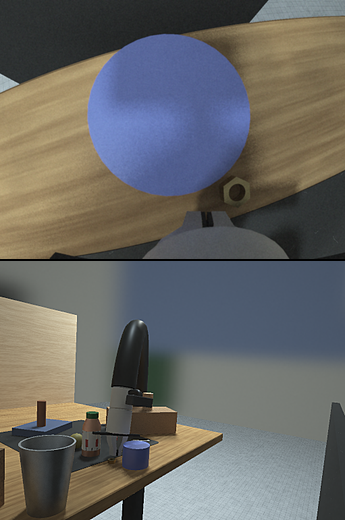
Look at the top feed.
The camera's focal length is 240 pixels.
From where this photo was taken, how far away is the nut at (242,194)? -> About 0.132 meters.
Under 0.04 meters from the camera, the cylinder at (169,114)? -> No
